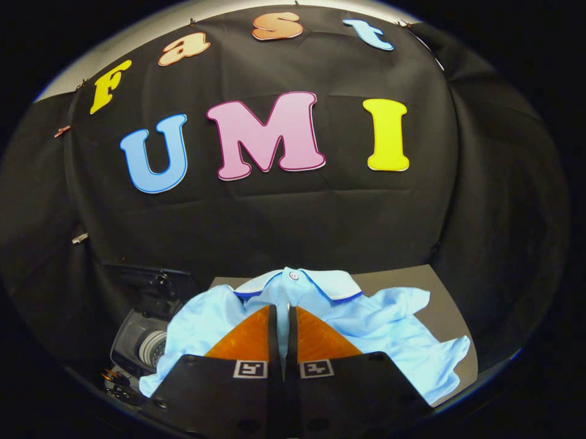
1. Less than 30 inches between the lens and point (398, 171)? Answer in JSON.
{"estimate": true}
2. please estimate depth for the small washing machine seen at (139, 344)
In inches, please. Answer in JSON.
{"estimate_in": 14.9}
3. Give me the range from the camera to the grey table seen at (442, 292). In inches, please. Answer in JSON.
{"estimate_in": 20.6}
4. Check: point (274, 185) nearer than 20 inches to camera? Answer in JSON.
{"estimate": false}
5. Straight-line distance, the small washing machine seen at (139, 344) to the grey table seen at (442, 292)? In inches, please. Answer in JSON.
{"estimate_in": 42.5}
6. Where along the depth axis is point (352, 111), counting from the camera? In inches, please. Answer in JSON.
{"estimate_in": 20.9}
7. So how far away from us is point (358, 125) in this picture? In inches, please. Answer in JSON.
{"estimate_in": 21.7}
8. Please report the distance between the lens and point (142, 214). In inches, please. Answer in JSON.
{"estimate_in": 26.5}
